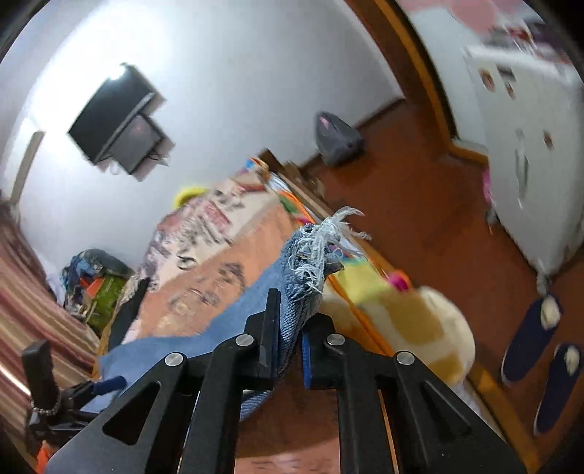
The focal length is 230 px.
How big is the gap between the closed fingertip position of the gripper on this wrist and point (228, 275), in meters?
0.315

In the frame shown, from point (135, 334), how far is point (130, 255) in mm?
1648

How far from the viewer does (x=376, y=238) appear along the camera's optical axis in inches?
37.61

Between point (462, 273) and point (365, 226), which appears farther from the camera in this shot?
point (365, 226)

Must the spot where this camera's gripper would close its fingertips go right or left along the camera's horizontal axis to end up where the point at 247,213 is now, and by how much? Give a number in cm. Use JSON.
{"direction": "left", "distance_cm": 9.2}

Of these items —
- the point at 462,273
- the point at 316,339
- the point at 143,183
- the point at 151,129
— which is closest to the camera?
the point at 316,339

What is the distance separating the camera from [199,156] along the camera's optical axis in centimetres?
153.2

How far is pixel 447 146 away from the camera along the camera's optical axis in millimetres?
889

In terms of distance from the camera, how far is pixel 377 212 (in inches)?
41.24

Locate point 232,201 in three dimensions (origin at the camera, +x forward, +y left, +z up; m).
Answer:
(0.613, 0.148, 0.115)

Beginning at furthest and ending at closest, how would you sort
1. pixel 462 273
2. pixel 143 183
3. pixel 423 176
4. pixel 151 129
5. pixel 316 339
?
pixel 143 183 → pixel 151 129 → pixel 423 176 → pixel 462 273 → pixel 316 339

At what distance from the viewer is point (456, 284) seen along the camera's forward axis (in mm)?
599

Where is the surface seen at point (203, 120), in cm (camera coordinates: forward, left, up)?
(140.6, 60.5, 89.5)

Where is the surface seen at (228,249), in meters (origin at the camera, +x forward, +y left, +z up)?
(0.492, 0.127, -0.016)

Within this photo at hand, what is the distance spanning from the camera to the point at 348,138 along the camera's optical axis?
4.617 ft

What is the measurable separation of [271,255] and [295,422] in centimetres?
27.6

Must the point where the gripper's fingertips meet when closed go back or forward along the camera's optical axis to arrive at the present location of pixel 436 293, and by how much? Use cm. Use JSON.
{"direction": "forward", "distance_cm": 11.5}

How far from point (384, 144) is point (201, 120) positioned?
52.81 inches

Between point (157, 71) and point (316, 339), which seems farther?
point (157, 71)

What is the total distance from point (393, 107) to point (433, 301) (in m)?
2.194

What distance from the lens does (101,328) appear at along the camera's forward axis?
1.427 m

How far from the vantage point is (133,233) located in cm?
162.6

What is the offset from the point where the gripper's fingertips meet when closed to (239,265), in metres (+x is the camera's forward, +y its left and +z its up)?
(0.296, 0.088, -0.008)

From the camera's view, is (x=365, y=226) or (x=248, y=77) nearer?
(x=365, y=226)

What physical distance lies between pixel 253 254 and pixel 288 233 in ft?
0.258

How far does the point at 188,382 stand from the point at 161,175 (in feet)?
5.907

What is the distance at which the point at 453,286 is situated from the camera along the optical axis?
60.2 cm
